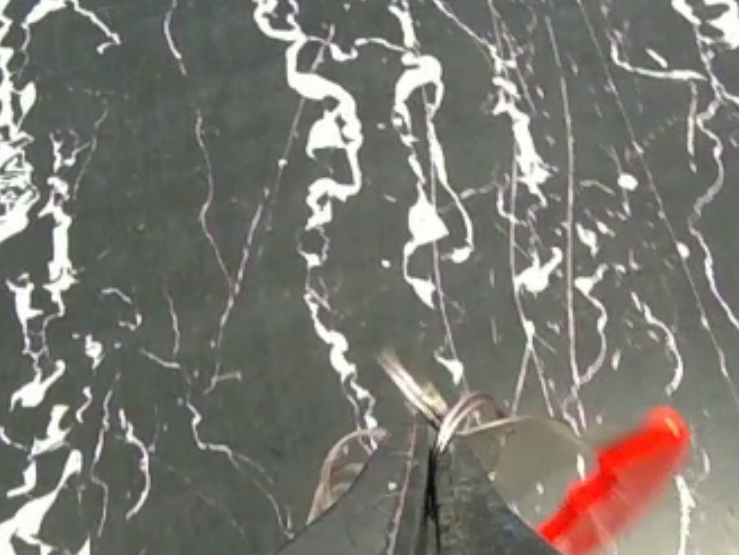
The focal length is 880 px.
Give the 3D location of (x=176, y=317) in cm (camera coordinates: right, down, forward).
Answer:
(-7.2, 1.6, 33.8)

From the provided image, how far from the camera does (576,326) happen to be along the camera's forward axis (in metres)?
0.311

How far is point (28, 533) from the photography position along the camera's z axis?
304 mm

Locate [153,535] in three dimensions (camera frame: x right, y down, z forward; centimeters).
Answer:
(-7.2, 8.7, 29.7)

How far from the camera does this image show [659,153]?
34.2cm

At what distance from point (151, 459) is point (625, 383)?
6.58 inches

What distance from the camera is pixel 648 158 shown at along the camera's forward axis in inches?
13.45

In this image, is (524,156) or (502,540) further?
(524,156)

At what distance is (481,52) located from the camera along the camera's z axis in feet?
1.248

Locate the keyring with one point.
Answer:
[605, 479]

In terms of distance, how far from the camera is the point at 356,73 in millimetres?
385

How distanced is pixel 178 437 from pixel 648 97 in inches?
8.90

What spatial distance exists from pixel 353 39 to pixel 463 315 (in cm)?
14.5

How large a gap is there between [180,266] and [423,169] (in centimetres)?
10.2

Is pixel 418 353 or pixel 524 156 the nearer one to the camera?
pixel 418 353

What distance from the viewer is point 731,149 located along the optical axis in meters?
0.338

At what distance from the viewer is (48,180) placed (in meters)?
0.380

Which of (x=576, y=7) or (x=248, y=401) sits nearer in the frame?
(x=248, y=401)
